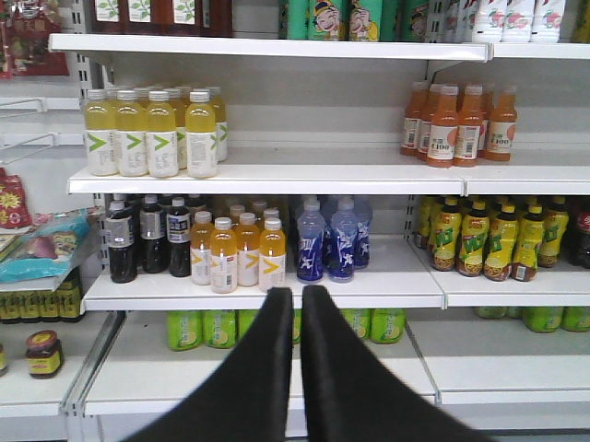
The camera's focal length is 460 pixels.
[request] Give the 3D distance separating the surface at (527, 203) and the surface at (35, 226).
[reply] It comes to 1.322 metres.
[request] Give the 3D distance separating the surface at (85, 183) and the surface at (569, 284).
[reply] It comes to 1.212 metres.
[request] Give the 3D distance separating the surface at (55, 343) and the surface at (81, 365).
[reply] It comes to 0.095 metres.
